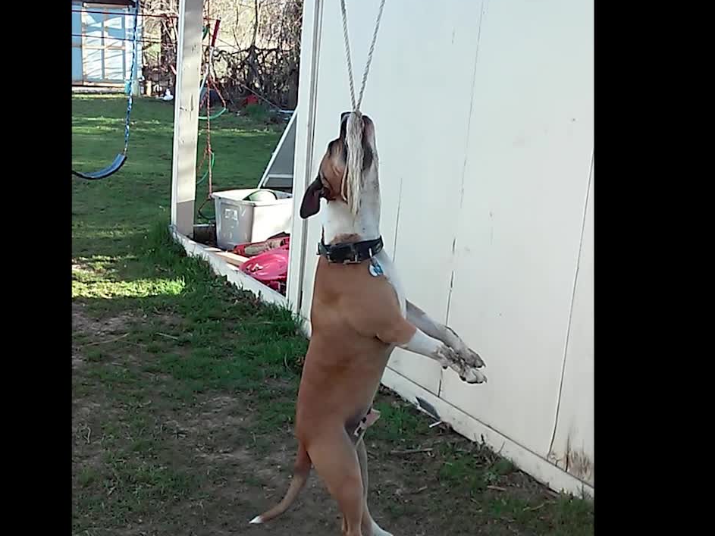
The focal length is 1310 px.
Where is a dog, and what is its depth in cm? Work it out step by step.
Position in the image: (355, 330)
Endpoints: (346, 534), (364, 117)
Apparent size = √((364 - 346)² + (534 - 117)²) = 417 px
Actual size ≈ 111.1 cm
Depth = focal length · actual size / apparent size = 1310 · 111.1 / 417 = 349.0 cm
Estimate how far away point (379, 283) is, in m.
3.459
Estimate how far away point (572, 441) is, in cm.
487.4
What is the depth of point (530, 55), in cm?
491.7
